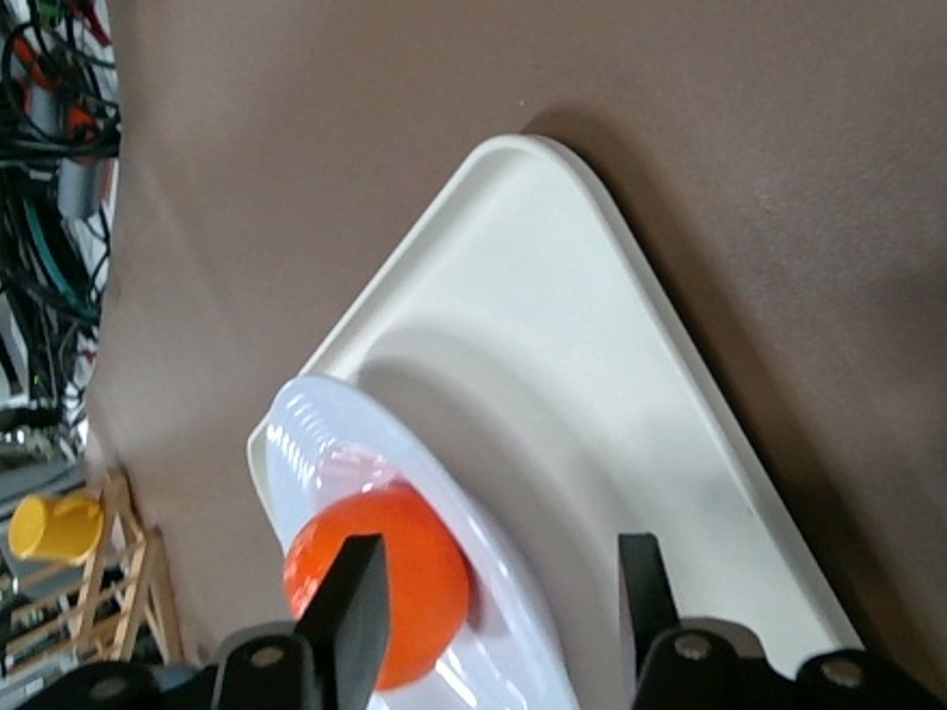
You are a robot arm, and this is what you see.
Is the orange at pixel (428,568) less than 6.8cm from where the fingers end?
no
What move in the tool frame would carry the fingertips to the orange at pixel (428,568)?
left by 3.5cm, down by 6.7cm, forward by 13.6cm
